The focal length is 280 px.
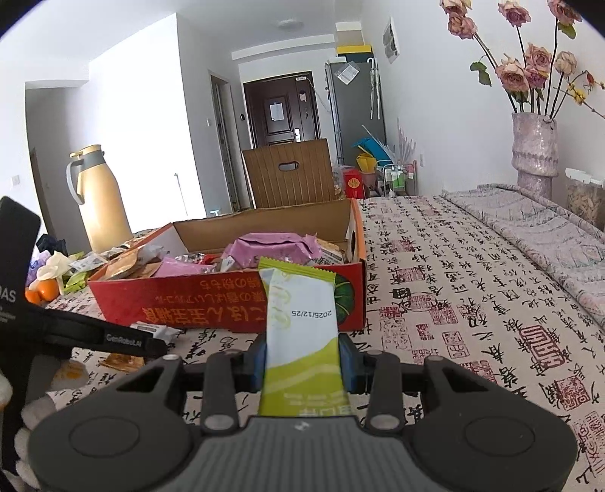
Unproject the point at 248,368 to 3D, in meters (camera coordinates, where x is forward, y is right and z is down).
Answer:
(0.093, -0.019, 0.033)

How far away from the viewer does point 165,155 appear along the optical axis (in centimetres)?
247.3

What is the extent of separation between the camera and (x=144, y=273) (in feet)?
0.96

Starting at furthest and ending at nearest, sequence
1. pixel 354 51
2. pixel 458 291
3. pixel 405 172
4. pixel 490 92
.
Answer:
pixel 354 51, pixel 405 172, pixel 490 92, pixel 458 291

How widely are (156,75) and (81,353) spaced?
3.06m

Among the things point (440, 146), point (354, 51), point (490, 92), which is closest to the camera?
point (490, 92)

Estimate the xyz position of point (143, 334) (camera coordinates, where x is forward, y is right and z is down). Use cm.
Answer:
(16.3, -10.6, 4.1)

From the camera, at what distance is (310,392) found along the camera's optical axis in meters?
0.10

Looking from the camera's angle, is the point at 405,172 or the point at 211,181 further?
the point at 211,181

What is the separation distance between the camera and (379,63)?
7.240ft

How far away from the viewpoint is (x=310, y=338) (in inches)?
4.95

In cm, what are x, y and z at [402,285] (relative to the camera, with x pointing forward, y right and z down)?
(30.5, 11.1, 1.4)

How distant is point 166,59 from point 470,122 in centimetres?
282.2

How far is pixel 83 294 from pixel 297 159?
3.366 feet

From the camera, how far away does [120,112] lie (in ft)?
7.30

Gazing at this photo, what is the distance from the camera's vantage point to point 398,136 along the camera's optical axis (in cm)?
216.2

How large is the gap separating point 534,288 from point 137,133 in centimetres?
330.2

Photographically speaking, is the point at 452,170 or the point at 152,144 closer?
the point at 452,170

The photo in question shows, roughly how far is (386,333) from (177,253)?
14.77 inches

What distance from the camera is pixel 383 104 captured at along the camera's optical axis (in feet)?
8.20

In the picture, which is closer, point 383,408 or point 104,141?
point 383,408

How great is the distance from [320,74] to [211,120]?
2140mm

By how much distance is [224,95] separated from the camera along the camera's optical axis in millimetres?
3396
